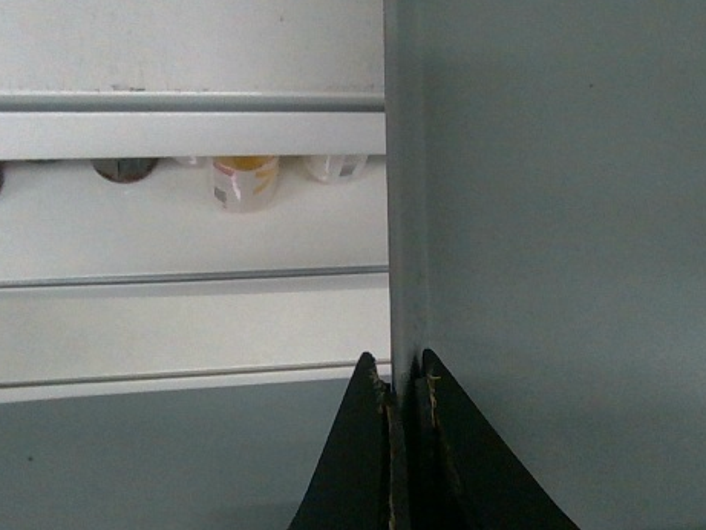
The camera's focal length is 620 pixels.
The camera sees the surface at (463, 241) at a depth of 112 mm.
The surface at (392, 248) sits 102 mm from the camera.
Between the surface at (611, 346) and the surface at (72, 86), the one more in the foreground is the surface at (611, 346).
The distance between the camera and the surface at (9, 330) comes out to 777 mm.
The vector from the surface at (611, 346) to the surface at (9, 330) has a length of 825 mm.
